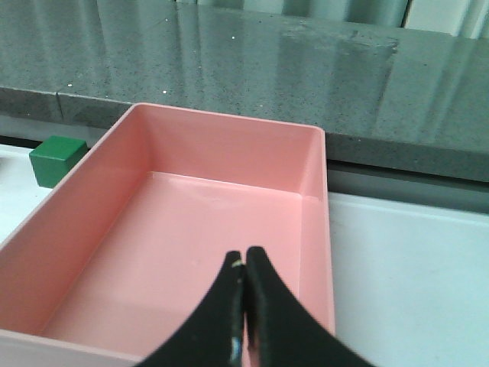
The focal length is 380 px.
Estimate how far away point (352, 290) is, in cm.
39.0
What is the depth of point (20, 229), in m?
0.28
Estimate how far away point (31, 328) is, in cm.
30.6
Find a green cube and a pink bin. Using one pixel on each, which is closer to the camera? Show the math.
Green cube: pixel (55, 157), depth ≈ 46.0 cm
Pink bin: pixel (109, 265), depth ≈ 38.2 cm
Depths: 38.2 < 46.0
Closer: pink bin
